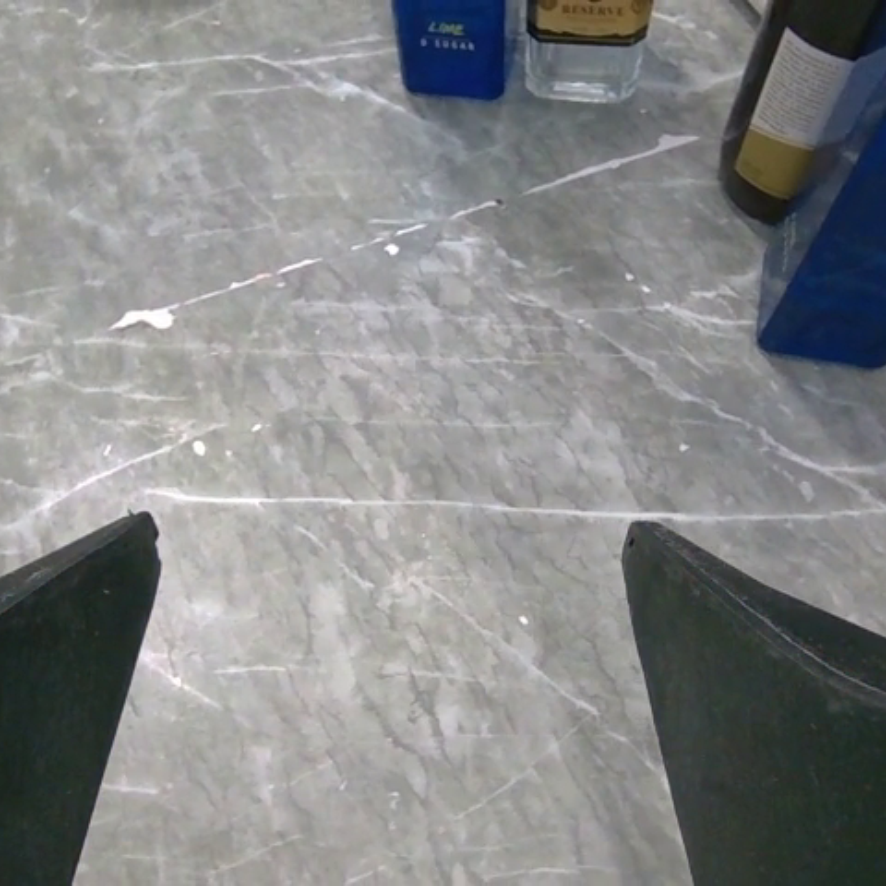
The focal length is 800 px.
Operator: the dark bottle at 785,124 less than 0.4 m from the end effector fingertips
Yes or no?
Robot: yes
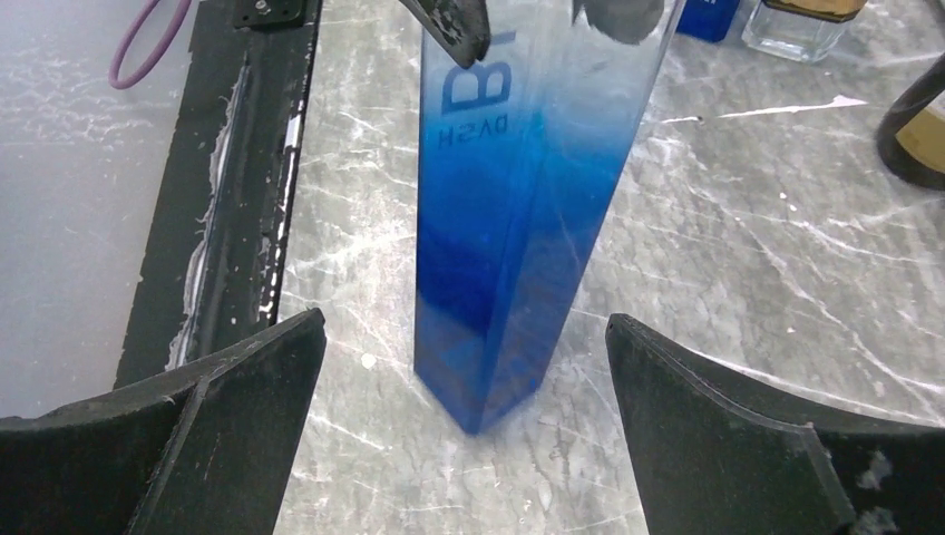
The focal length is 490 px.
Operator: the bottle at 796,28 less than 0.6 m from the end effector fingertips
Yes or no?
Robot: yes
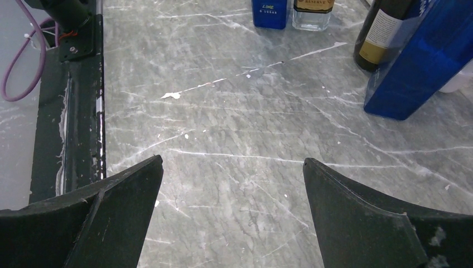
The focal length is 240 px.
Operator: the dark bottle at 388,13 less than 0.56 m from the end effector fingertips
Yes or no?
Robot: yes
